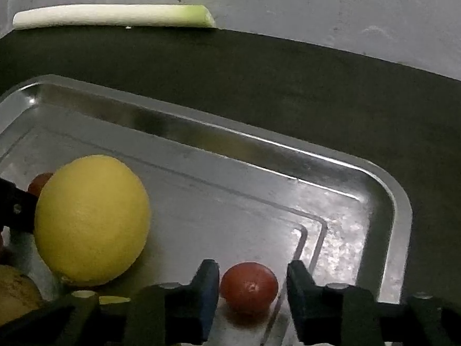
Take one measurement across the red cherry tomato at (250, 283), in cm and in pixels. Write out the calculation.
Actual size ≈ 2.4 cm
Endpoints: (236, 312), (260, 264)
Size in pixels = √((260 − 236)² + (312 − 264)²) = 54 px
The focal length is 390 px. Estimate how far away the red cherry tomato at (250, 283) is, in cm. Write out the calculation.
Distance from the camera = focal length × actual size ÷ size in pixels = 390 × 2.4 ÷ 54 = 17.3 cm
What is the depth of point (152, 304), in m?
0.085
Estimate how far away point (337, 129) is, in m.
0.277
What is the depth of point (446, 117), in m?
0.294
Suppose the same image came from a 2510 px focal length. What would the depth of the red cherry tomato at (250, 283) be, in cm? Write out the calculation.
Distance from the camera = focal length × actual size ÷ size in pixels = 2510 × 2.4 ÷ 54 = 111.6 cm
